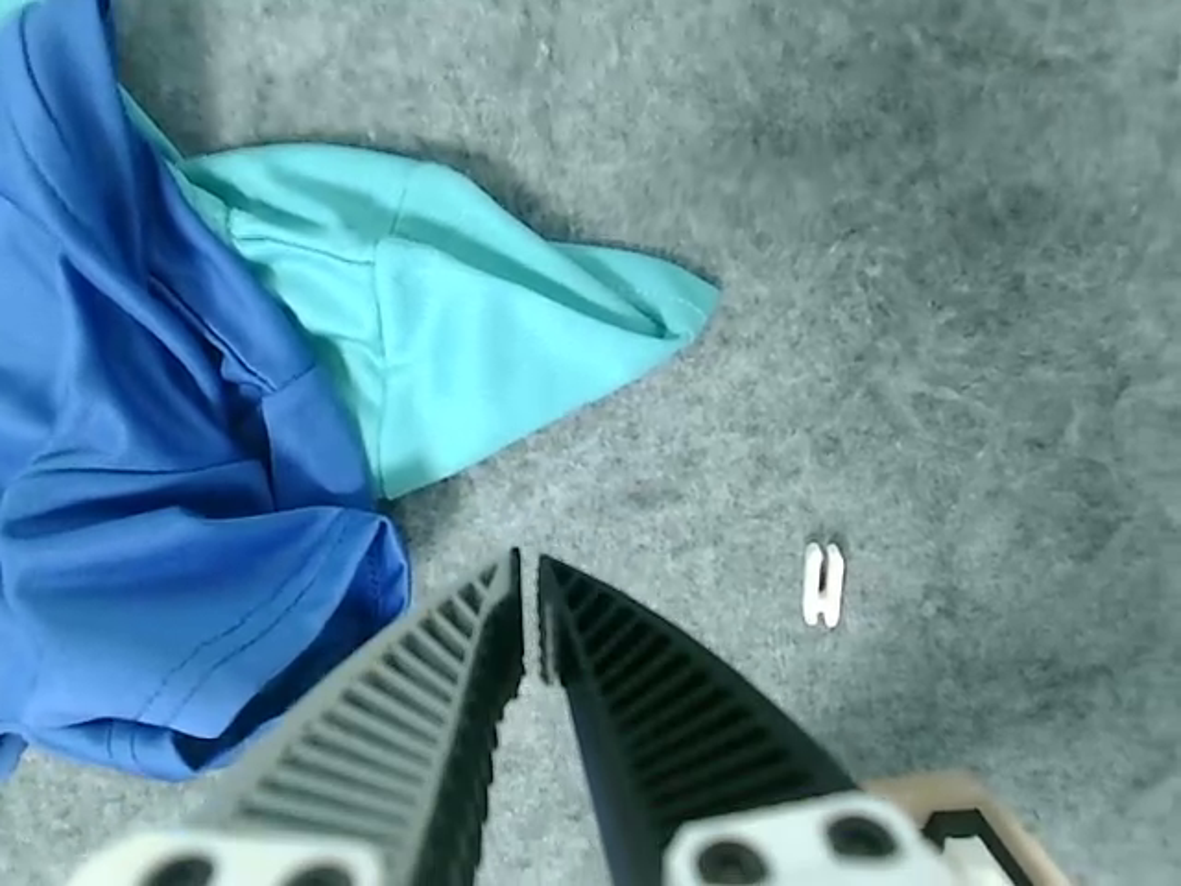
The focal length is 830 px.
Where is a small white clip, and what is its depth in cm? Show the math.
Position in the image: (825, 584)
Edge pixels: (820, 624), (825, 545)
Apparent size = sqrt((825 - 820)^2 + (624 - 545)^2) = 79 px
True size ≈ 2.4 cm
Distance = focal length * true size / apparent size = 830 * 2.4 / 79 = 25.2 cm
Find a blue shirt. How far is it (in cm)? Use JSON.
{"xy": [130, 480], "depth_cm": 19.3}
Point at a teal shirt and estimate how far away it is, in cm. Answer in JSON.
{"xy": [464, 333], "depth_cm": 21.0}
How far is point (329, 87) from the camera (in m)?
0.220
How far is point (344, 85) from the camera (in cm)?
22.0
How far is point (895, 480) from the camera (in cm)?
22.9
